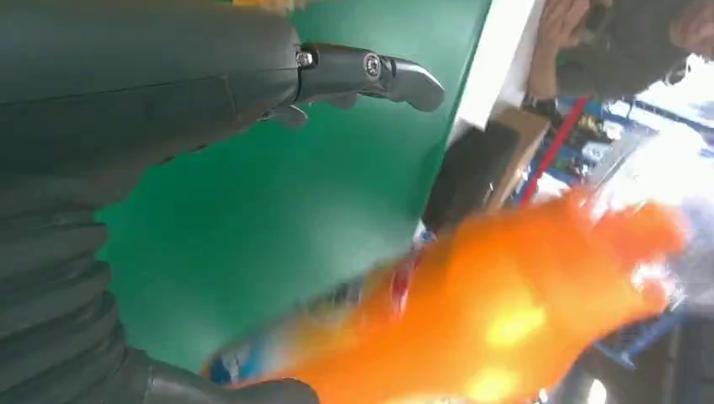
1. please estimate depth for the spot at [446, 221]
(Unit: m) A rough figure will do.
0.83 metres
